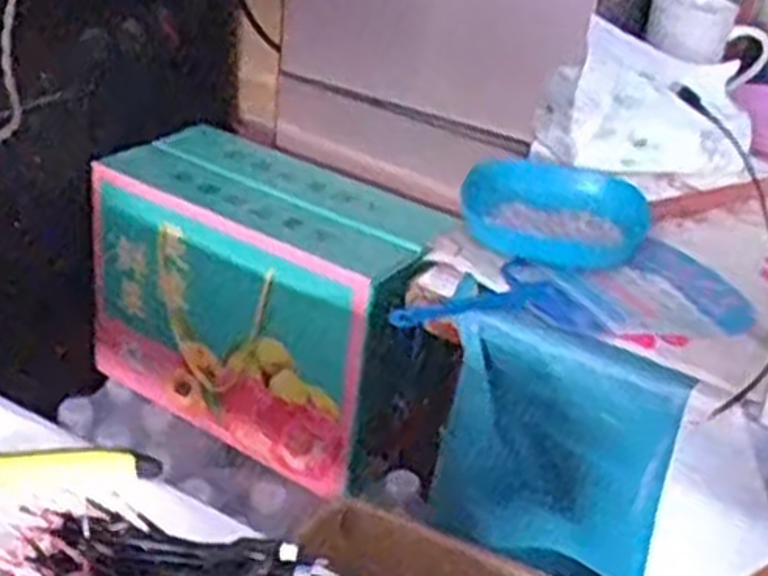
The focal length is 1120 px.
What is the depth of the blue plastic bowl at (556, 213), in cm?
86.6
